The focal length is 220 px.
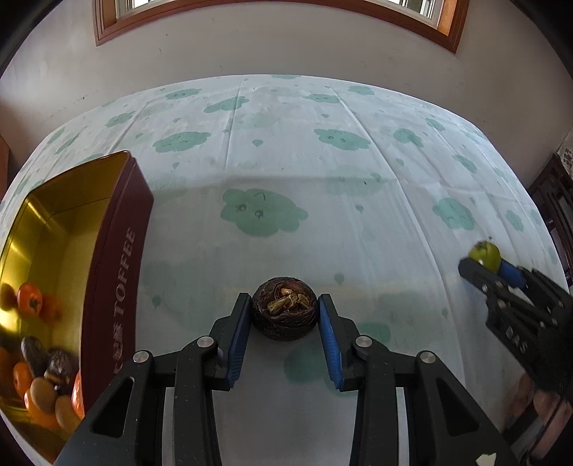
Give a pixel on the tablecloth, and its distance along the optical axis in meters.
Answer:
(286, 172), 0.186 meters

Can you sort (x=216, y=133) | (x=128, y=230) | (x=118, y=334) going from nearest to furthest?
(x=118, y=334) → (x=128, y=230) → (x=216, y=133)

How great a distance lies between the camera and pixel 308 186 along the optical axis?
0.179 metres

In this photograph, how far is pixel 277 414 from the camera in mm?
93

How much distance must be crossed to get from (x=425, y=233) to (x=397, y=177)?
69 mm

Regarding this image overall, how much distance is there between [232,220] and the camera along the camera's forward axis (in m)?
0.156

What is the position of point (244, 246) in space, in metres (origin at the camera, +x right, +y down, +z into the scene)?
(-0.027, 0.002, 0.145)

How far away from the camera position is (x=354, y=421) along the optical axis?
0.301ft

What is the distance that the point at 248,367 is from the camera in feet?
0.350

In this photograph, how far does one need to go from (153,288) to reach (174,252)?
2.9cm

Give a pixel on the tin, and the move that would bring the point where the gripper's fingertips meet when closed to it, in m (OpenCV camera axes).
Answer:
[118,272], offset (-0.098, -0.018, -0.028)

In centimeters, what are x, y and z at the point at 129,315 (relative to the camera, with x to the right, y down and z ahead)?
(-9.6, 4.4, 10.6)

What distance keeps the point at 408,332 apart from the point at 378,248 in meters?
0.065

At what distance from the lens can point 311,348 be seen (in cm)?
11.5

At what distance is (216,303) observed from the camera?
0.124 metres

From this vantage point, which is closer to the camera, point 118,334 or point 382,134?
point 118,334

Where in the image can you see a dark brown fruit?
(284, 313)

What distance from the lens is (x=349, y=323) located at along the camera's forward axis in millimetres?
88

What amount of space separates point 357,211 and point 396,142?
155 mm
